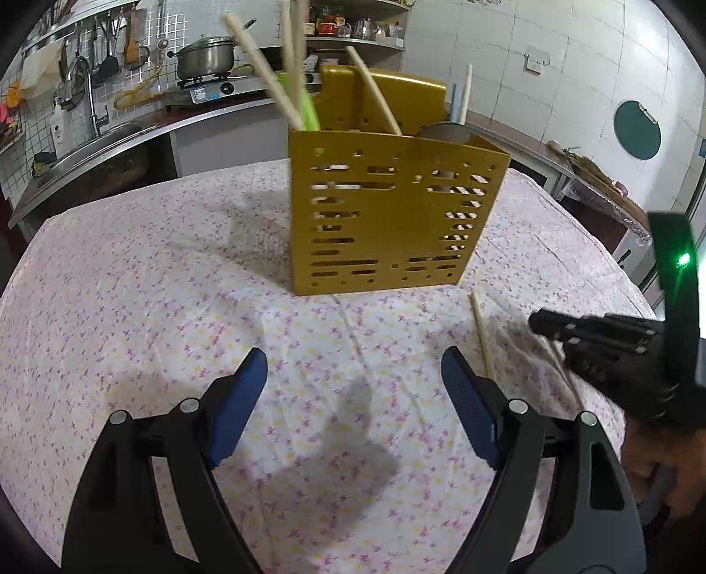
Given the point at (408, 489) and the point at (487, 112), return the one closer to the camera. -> Between the point at (408, 489) and the point at (487, 112), the one that comes first in depth is the point at (408, 489).
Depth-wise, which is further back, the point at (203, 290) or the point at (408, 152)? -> When the point at (203, 290) and the point at (408, 152) are compared by camera distance, the farther is the point at (203, 290).
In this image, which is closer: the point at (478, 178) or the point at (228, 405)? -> Between the point at (478, 178) and the point at (228, 405), the lens is nearest to the point at (228, 405).
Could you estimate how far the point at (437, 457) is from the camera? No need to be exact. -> The point at (437, 457) sits 13 centimetres from the camera.
